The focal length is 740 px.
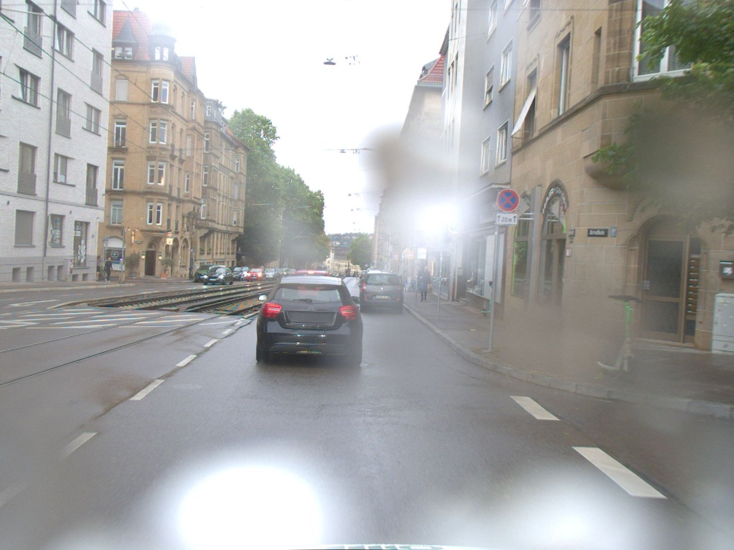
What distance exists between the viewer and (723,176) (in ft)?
29.1

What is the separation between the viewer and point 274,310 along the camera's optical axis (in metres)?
11.7

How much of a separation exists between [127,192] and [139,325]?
4991 centimetres

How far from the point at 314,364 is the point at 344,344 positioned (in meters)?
0.56

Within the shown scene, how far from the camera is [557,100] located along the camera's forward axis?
2005cm

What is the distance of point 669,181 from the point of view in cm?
1031

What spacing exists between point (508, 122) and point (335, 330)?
55.5 ft

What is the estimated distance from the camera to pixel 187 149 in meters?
73.2

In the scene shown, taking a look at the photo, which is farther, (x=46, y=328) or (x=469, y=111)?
(x=469, y=111)

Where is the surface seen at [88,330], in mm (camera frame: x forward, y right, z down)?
(16865, -6414, 1211)

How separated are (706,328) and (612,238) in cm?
271

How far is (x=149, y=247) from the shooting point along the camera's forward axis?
66.0 meters

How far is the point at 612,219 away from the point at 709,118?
7.65 m

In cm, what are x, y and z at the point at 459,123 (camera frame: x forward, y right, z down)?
(3295, 411, -639)

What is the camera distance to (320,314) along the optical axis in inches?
457

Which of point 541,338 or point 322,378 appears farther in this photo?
point 541,338

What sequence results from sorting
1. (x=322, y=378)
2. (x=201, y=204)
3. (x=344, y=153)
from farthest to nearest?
1. (x=201, y=204)
2. (x=344, y=153)
3. (x=322, y=378)

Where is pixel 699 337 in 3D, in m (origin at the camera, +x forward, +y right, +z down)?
(15.29, 6.77, 1.20)

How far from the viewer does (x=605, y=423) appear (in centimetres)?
798

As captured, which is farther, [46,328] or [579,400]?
[46,328]

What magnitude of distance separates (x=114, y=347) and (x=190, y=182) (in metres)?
62.0

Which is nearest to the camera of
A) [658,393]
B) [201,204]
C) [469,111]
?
[658,393]

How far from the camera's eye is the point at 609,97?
1574cm
